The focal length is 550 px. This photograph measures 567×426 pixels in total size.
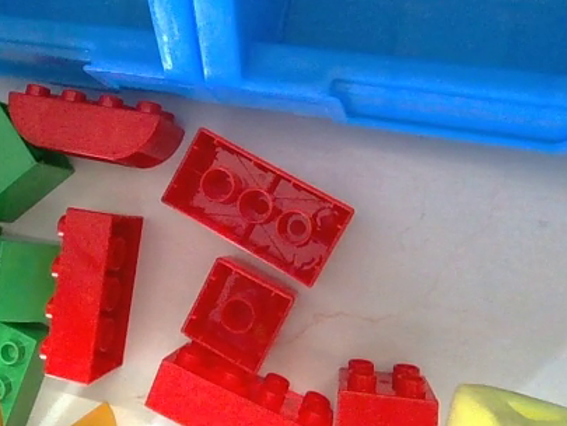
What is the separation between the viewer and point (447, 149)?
21.4 centimetres

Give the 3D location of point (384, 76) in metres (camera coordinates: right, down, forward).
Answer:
(0.028, -0.039, 0.161)

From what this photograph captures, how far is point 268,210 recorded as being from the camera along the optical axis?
198mm

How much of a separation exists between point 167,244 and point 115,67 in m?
0.080

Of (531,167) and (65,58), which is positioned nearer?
(65,58)

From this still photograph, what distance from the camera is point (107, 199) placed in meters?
0.228

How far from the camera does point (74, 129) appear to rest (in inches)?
7.80

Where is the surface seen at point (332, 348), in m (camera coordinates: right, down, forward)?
(0.018, 0.052, 0.216)

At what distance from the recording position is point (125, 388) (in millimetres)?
224

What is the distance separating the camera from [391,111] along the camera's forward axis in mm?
179

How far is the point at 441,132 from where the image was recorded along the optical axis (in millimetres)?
187

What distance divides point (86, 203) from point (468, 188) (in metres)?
0.154

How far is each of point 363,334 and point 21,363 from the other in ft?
0.446

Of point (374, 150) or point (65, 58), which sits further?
point (374, 150)

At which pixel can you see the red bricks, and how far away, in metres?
(258,206), 0.202 metres

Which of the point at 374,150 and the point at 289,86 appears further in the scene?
the point at 374,150

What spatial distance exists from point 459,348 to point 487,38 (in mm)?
114

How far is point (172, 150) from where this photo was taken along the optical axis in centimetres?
22.2
